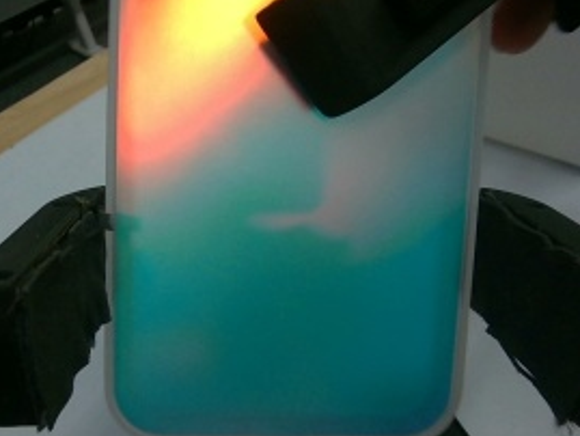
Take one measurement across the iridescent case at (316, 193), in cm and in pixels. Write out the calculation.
True size ~ 6.8 cm
Edge pixels: (109, 188), (473, 197)
Size in the image = sqrt((473 - 109)**2 + (197 - 188)**2) = 364 px
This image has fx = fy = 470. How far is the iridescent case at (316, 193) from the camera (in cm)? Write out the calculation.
Distance = focal length * true size / size in the image = 470 * 6.8 / 364 = 8.8 cm
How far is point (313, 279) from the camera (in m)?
0.089
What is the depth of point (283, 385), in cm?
9.2
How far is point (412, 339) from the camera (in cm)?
8.9
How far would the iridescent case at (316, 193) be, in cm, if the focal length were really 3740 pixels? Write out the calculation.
Distance = focal length * true size / size in the image = 3740 * 6.8 / 364 = 69.9 cm
